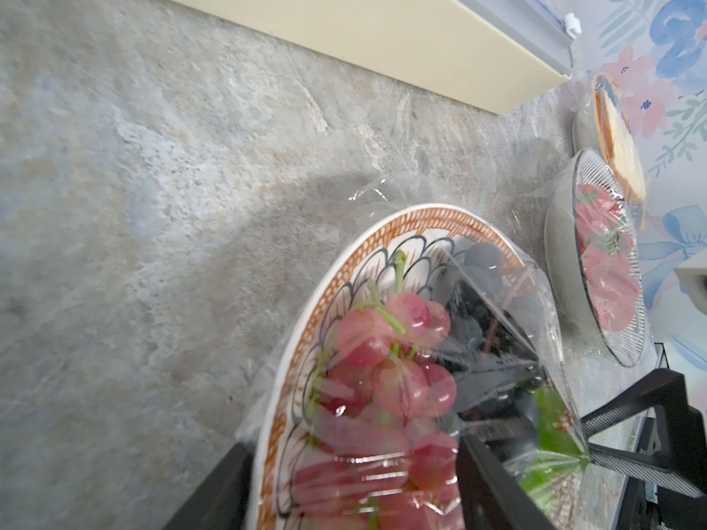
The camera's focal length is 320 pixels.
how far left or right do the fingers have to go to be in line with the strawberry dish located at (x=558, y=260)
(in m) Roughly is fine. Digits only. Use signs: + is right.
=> 0.17
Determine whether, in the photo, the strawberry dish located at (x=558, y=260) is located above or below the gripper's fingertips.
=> Above
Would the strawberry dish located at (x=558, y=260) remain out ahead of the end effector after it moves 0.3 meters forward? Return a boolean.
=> False
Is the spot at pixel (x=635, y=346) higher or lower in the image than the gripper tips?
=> Higher
